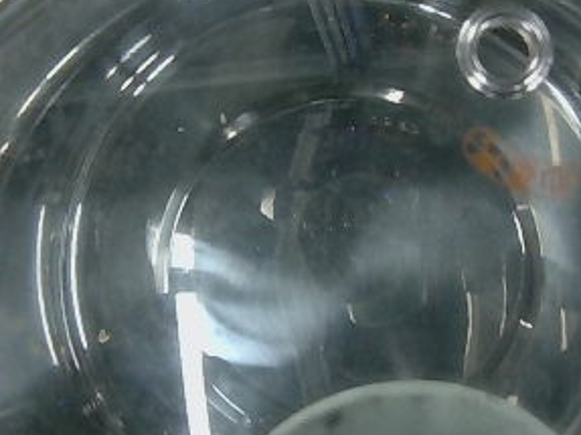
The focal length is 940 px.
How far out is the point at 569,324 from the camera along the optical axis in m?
0.290

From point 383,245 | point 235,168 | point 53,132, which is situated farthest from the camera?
point 383,245

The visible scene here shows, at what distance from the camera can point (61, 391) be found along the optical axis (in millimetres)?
253

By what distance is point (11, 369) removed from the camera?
0.241 m

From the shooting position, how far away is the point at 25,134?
0.721ft

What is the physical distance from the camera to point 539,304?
291 millimetres

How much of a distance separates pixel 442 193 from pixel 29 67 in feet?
0.396

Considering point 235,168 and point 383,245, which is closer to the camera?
point 235,168

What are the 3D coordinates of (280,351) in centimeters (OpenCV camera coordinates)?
(-0.3, 3.8, 26.9)

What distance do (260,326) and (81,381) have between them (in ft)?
0.163

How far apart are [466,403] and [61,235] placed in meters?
0.119

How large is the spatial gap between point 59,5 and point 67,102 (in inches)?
1.09

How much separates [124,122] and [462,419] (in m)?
0.117

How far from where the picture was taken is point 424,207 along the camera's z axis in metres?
0.271

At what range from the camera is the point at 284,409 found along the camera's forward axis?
27.6 centimetres

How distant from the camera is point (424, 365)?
0.983 feet

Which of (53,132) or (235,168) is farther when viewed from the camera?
(235,168)

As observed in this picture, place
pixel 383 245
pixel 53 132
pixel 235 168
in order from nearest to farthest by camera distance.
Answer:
pixel 53 132 → pixel 235 168 → pixel 383 245

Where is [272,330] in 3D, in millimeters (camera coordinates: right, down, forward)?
(-5, 32, 266)

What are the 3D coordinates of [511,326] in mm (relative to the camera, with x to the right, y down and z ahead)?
(71, 35, 296)

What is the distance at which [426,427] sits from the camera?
166 mm

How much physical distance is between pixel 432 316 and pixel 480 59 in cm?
9.1
